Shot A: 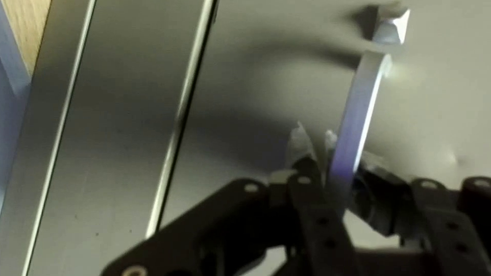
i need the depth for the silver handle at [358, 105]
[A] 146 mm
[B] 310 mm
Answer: [A] 146 mm
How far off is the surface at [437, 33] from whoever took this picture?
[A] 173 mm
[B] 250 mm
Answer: [A] 173 mm
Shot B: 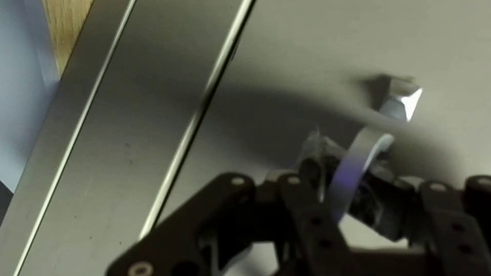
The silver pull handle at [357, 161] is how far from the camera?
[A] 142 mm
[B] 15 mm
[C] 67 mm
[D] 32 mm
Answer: [A] 142 mm
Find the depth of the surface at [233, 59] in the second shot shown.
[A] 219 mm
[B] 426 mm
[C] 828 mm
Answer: [A] 219 mm
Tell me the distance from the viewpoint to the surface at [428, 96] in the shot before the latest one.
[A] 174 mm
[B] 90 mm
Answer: [A] 174 mm
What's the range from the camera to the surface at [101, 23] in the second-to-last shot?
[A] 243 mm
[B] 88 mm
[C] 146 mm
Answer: [A] 243 mm
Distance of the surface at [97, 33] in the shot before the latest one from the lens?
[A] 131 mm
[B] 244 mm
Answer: [B] 244 mm
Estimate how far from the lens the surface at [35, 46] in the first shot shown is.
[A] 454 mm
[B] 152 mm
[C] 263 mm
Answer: [C] 263 mm
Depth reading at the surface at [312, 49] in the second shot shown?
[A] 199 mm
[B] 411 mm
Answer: [A] 199 mm
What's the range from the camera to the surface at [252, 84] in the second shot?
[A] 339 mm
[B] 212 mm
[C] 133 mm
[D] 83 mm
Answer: [B] 212 mm
